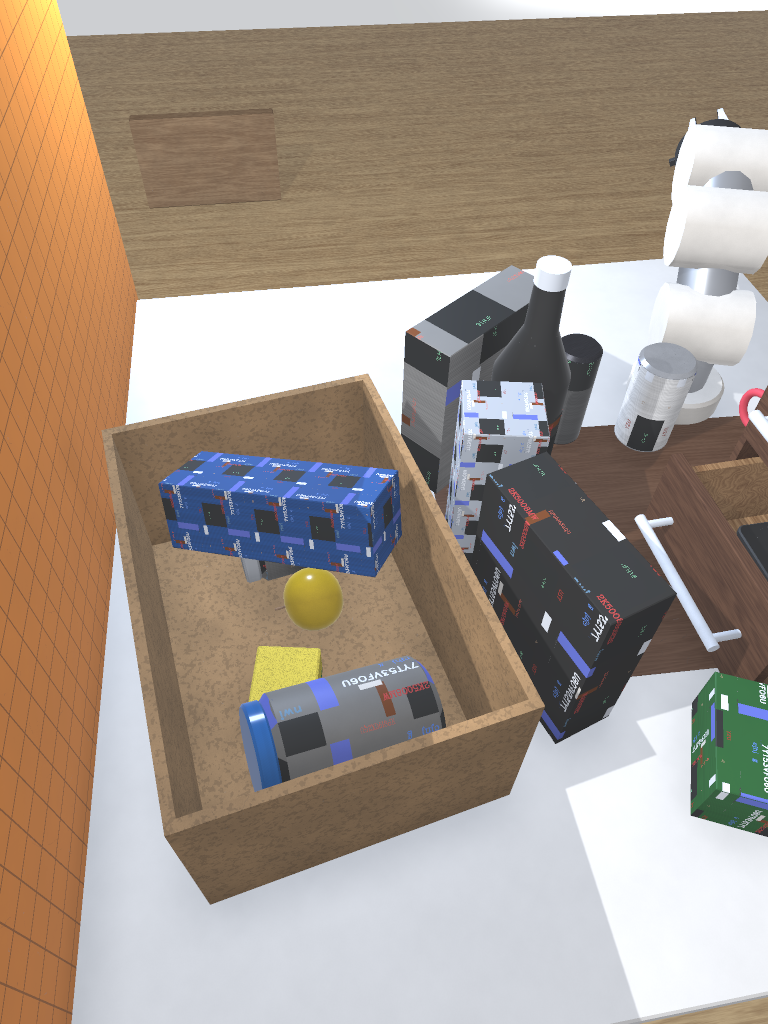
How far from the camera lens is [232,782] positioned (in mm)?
637

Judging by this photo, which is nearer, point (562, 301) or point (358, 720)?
point (358, 720)

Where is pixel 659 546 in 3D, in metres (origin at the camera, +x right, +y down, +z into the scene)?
(0.270, 0.034, 0.723)

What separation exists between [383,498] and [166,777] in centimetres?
26.5

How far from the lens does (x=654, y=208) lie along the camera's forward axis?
9.707ft

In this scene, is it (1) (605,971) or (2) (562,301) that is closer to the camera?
(1) (605,971)

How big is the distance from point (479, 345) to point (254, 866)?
0.511 metres

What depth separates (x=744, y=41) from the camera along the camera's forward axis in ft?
14.009

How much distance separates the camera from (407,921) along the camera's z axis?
57.2 centimetres

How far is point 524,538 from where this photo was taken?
0.585m

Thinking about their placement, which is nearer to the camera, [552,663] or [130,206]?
[552,663]

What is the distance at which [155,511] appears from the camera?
0.768 meters

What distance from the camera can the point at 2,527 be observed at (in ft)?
1.661

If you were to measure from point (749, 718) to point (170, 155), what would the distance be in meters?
2.840

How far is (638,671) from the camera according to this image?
71.6cm

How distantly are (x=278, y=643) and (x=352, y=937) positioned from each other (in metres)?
0.267

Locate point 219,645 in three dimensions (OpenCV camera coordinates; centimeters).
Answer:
(-16.2, 13.1, 72.5)
